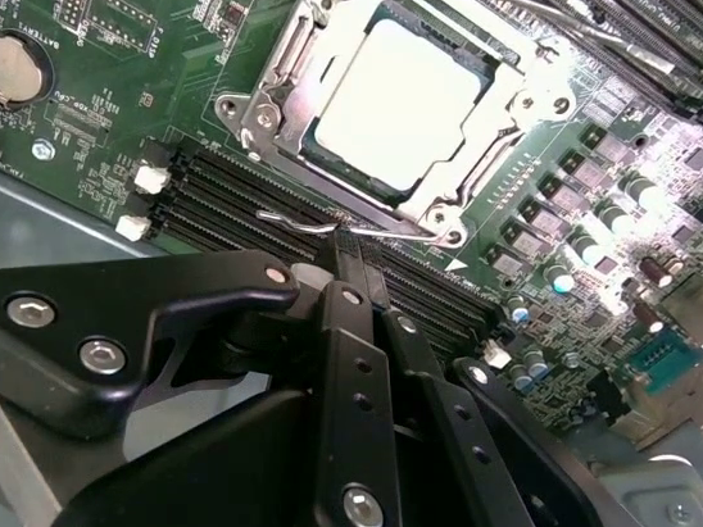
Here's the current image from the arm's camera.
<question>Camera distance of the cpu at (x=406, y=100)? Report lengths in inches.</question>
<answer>6.3 inches.</answer>
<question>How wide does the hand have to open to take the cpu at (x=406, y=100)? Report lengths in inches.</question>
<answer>1.7 inches.</answer>
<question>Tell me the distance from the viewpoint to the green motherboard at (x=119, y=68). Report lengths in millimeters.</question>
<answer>165 millimeters.</answer>
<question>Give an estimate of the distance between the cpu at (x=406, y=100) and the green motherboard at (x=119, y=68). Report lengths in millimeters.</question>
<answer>93 millimeters.</answer>
